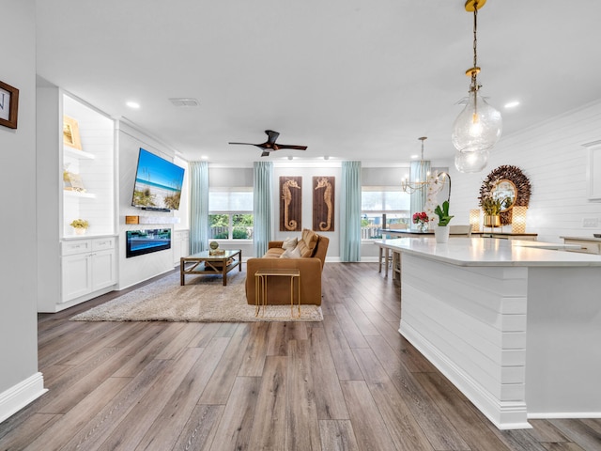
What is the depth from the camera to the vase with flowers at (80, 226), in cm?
363.7
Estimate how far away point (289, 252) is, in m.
3.723
